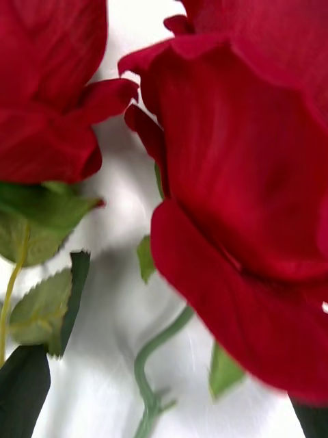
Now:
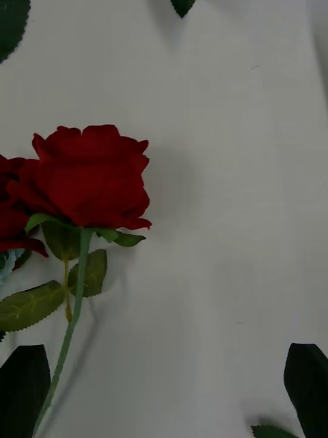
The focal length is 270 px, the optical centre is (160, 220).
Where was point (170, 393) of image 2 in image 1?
out of view
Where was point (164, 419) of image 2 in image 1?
out of view
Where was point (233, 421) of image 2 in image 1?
out of view
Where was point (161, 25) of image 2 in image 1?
out of view
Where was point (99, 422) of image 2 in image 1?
out of view
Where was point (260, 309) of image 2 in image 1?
out of view
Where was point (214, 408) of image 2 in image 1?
out of view
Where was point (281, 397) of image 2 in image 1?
out of view
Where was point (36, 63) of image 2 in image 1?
out of view
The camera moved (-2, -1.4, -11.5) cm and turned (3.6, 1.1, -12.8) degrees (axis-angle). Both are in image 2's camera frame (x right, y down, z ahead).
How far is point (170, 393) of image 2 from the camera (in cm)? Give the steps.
Same point in image 1: out of view, so can't triangulate
Estimated depth ≈ 23.0 cm
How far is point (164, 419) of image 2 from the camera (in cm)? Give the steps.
Same point in image 1: out of view, so can't triangulate
Estimated depth ≈ 23.2 cm
